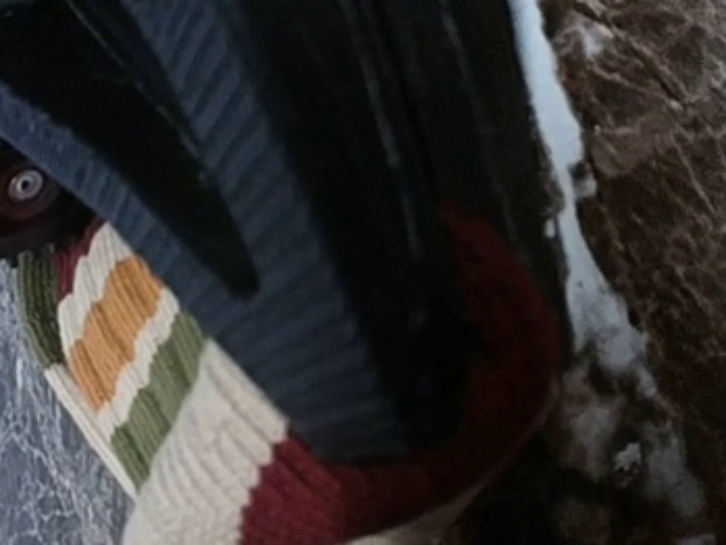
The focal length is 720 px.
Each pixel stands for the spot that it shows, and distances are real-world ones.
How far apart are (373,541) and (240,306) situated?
31 millimetres

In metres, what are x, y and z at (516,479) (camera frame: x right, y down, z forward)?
(0.022, 0.028, 0.094)

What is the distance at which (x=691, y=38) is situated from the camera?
7.9 cm

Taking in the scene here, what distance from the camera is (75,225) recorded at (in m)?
0.14

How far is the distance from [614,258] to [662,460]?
2.6 cm

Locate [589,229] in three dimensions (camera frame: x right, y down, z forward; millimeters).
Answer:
(29, -5, 89)

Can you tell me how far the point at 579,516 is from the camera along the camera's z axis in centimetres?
8.8

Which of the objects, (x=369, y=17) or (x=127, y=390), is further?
(x=127, y=390)

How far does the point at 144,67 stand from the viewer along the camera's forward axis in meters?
0.06

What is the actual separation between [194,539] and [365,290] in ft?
0.13

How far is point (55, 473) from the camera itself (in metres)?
0.17

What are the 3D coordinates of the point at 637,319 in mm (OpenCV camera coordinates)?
(34, 6, 85)

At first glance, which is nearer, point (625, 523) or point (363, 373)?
point (363, 373)

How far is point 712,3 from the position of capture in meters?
0.08

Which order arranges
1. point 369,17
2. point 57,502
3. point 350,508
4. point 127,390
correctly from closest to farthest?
point 369,17
point 350,508
point 127,390
point 57,502

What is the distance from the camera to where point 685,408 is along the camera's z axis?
80 millimetres

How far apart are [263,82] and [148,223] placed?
0.02m

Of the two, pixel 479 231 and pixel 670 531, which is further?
pixel 670 531

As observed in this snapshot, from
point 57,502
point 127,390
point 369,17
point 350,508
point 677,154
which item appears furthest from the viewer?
point 57,502

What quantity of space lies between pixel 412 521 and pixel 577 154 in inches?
2.01

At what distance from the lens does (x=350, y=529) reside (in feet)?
0.21

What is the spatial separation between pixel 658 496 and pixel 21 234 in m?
0.12

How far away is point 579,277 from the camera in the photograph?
0.293ft
